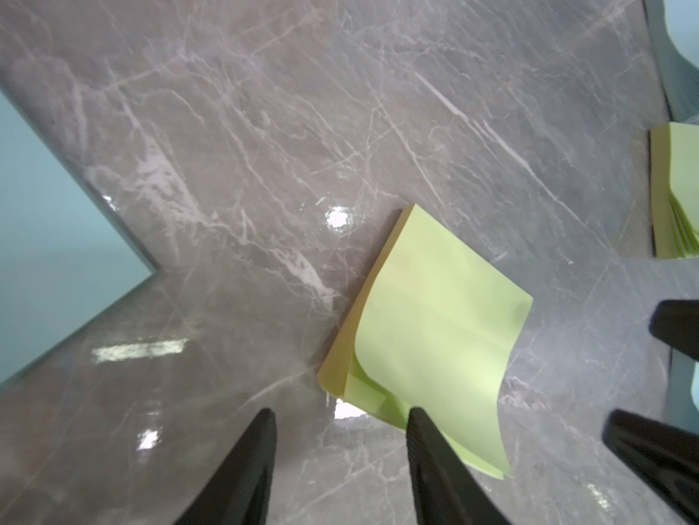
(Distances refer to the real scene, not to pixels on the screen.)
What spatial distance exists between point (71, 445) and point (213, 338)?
5.0 cm

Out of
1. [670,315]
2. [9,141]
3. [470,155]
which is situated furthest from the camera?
[470,155]

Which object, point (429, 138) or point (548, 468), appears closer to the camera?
point (429, 138)

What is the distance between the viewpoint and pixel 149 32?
0.096 metres

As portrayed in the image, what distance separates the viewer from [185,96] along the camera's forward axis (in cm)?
10.0

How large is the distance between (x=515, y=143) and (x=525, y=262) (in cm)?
5.7

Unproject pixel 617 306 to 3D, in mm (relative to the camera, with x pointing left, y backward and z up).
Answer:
(-158, -177, -24)

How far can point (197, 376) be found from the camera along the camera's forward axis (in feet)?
0.338

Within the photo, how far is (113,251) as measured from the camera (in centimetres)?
8.8

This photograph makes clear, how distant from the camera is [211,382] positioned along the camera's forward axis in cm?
10.4

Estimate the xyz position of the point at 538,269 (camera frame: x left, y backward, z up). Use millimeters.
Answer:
(-98, -156, -3)

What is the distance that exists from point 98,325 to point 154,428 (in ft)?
0.122

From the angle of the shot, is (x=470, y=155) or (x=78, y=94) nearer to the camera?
(x=78, y=94)

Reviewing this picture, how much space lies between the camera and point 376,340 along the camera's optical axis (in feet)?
0.367

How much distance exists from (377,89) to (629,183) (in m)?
0.167

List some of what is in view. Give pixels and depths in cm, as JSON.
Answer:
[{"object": "curled top page", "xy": [433, 327], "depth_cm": 12.3}]

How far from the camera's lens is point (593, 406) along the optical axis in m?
0.172

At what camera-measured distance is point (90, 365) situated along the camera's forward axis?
0.304 ft
